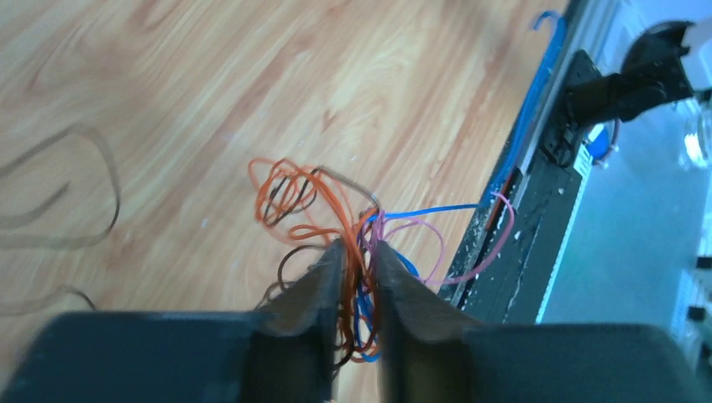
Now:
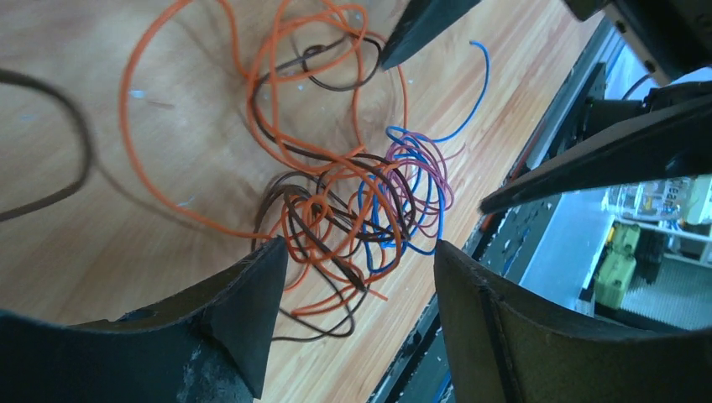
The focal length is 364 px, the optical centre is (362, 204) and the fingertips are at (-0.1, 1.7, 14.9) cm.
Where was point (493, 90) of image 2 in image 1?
[437, 131]
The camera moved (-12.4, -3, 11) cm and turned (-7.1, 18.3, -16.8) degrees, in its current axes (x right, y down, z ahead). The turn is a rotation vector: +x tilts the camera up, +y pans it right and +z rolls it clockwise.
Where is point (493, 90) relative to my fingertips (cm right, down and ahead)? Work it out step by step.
Match in image 1: (437, 131)
Lens distortion: small
Corrected for the turn = (437, 131) rotated by (7.1, -18.3, 16.8) degrees = (346, 94)
Shift in x = 346 − 493 = -147 px
Pixels from centre = 346 − 362 = -16 px
Depth = (focal length × move right − pixels from centre × move ahead) / shift = (364 × (-12.4) − (-16) × 11) / (-147) = (-4513.6 − (-176)) / (-147) = -4337.6 / (-147) = 29.5 cm
Right of the camera ≈ 10.7 cm
Down from the camera ≈ -9.4 cm
From the fingertips = (right, down, depth) − fingertips = (10.7, -9.4, 29.5) − (-0.1, 1.7, 14.9) = (10.8, -11.1, 14.6) cm
Between the fingers? no
